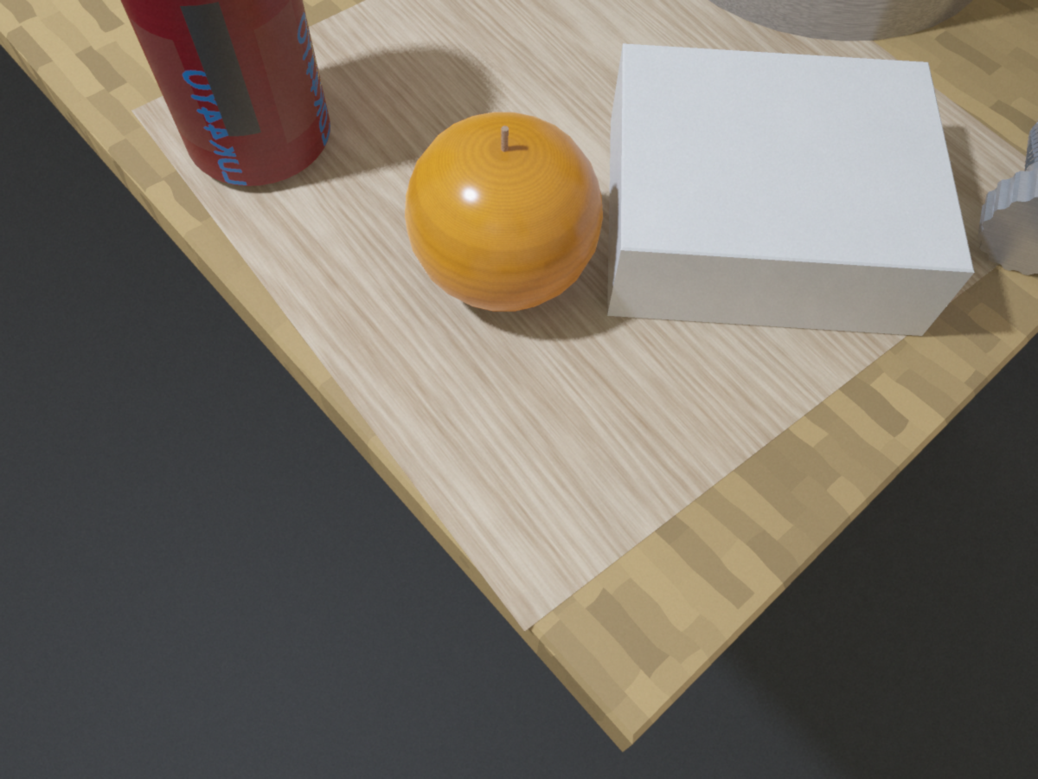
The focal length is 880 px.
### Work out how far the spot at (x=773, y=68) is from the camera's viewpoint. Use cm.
37.3 centimetres

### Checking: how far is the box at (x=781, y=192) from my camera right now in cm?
34.1 centimetres

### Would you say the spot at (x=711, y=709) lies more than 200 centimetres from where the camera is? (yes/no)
no

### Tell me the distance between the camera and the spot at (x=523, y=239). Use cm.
31.4 centimetres

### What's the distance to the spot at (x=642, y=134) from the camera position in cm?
35.4 centimetres

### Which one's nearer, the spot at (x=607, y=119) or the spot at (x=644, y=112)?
the spot at (x=644, y=112)

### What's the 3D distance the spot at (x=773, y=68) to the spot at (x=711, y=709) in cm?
73.6 centimetres

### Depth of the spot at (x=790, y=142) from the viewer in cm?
35.4 centimetres

